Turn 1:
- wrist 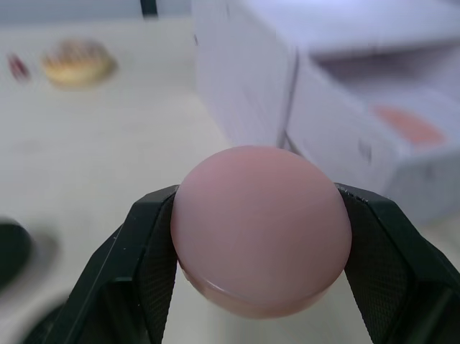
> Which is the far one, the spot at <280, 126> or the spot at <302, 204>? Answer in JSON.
{"estimate": "spot at <280, 126>"}
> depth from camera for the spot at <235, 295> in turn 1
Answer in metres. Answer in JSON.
{"estimate_m": 0.068}
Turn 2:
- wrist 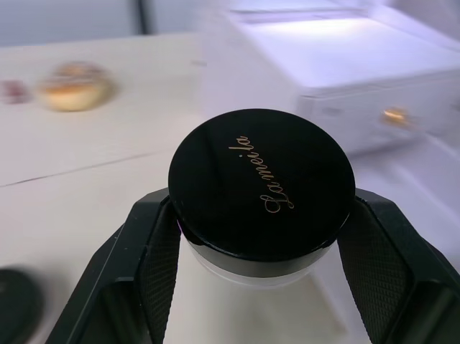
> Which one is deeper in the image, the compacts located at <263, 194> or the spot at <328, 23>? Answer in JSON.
{"estimate": "spot at <328, 23>"}
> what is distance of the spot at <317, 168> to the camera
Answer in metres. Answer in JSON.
{"estimate_m": 0.081}
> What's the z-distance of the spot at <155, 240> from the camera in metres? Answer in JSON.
{"estimate_m": 0.066}
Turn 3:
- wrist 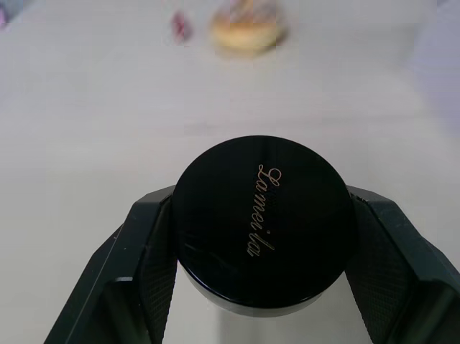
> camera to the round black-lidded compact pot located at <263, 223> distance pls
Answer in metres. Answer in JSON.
{"estimate_m": 0.074}
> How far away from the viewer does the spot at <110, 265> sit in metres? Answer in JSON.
{"estimate_m": 0.059}
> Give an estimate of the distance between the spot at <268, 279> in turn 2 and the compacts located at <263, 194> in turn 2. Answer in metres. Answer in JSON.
{"estimate_m": 0.023}
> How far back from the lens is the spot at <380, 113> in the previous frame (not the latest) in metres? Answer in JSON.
{"estimate_m": 0.194}
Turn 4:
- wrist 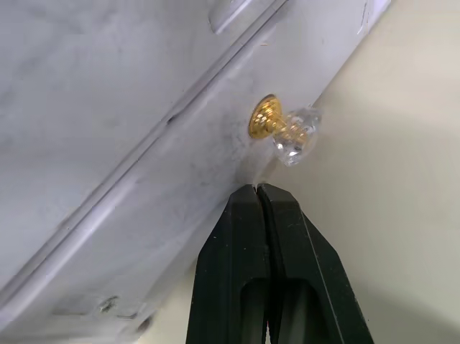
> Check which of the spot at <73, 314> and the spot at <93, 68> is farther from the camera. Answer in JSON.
{"estimate": "spot at <73, 314>"}
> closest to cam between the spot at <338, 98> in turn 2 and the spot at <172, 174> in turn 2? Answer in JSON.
{"estimate": "spot at <172, 174> in turn 2"}
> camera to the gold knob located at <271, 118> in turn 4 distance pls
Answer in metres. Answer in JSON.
{"estimate_m": 0.081}
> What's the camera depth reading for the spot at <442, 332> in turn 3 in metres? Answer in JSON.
{"estimate_m": 0.058}
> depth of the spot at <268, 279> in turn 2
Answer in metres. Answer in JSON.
{"estimate_m": 0.077}
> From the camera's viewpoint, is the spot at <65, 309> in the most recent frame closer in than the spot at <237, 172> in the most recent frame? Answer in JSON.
{"estimate": true}
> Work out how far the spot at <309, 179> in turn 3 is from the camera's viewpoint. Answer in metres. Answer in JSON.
{"estimate_m": 0.080}
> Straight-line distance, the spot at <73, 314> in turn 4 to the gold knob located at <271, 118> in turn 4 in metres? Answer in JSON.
{"estimate_m": 0.072}
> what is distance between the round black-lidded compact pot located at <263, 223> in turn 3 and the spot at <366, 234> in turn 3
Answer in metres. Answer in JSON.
{"estimate_m": 0.027}
